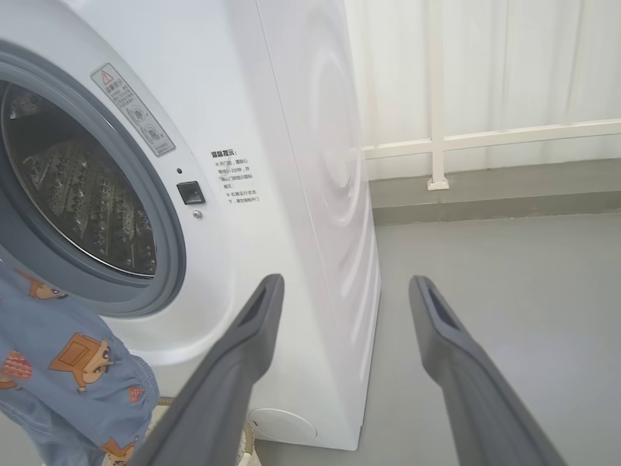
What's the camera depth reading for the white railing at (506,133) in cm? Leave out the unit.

88.5

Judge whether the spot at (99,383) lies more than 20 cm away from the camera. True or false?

true

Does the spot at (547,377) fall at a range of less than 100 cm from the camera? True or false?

true

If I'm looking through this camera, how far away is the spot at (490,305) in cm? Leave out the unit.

66.5

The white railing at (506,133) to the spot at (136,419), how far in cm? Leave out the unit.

105.7

